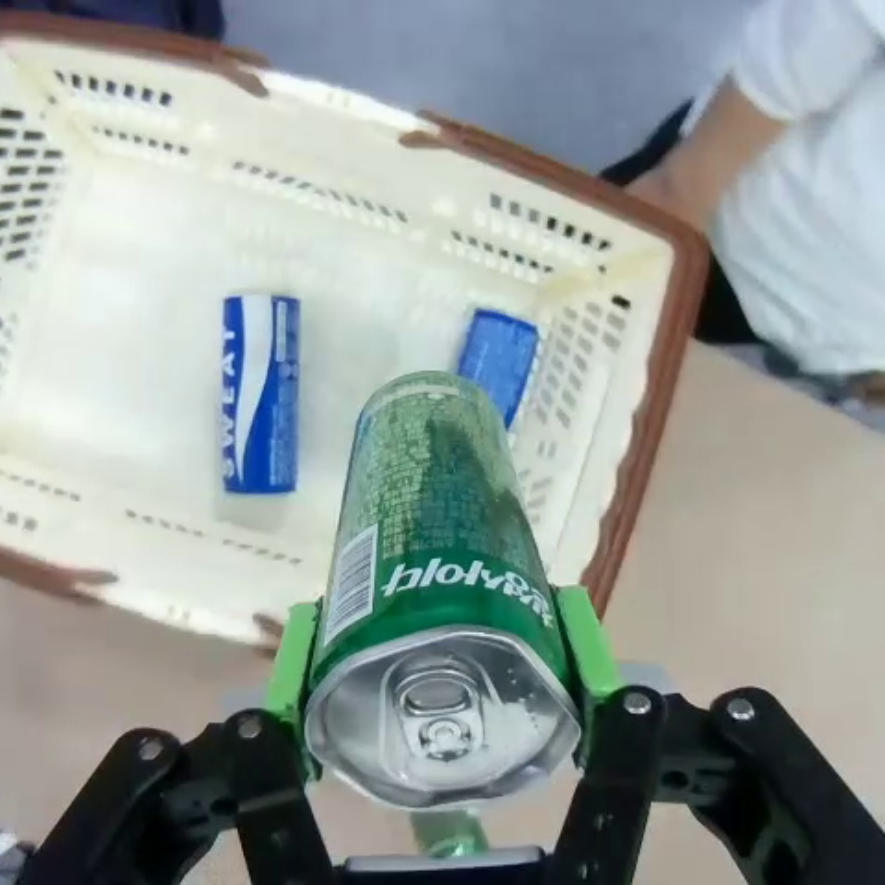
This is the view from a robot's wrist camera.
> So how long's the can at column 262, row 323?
0.13 m
